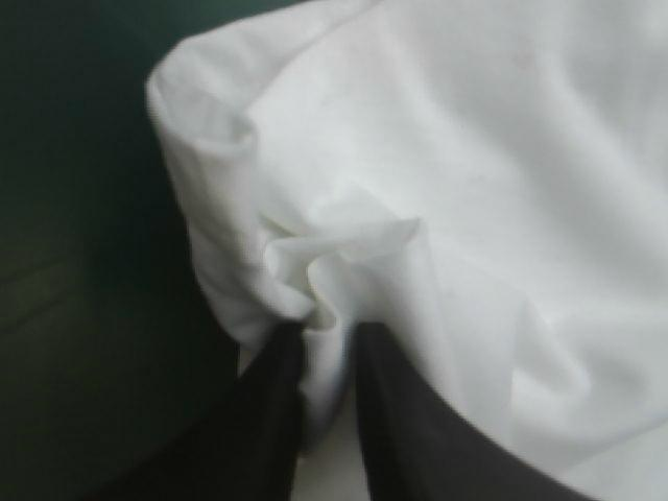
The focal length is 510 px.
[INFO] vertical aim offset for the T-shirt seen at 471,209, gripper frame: 1.1 inches up
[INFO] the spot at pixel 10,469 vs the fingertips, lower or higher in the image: lower
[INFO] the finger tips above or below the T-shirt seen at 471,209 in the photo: below
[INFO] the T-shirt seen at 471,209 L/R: right
